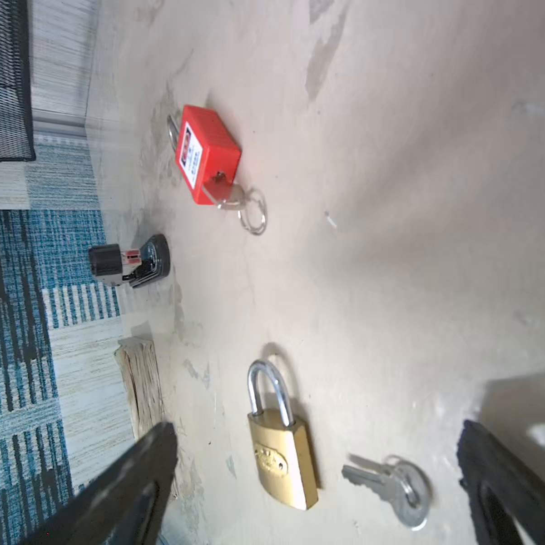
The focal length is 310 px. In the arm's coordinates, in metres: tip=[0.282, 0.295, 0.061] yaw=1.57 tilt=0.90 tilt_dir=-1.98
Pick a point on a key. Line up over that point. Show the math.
Key: at (399, 485)
Spot straight below the gripper: (395, 392)
Error right in the image ≈ 0.002 m
Error up in the image ≈ -0.038 m
Image right, in the arm's axes = (cos(yaw), sin(yaw)) = (cos(1.57), sin(1.57)) = (0.001, 1.000)
Image up, in the arm's axes = (-sin(yaw), cos(yaw)) = (-1.000, 0.001)
Move = error right × image right + error up × image up = 0.002 × (0.001, 1.000) + (-0.038) × (-1.000, 0.001) = (0.038, 0.002) m
New position = tip + move = (0.282, 0.295) + (0.038, 0.002) = (0.320, 0.297) m
Length of the move = √(0.038² + 0.002²) = 0.038 m
Lined up before the move (within 0.02 m)? 0.038 ≥ 0.02, so no
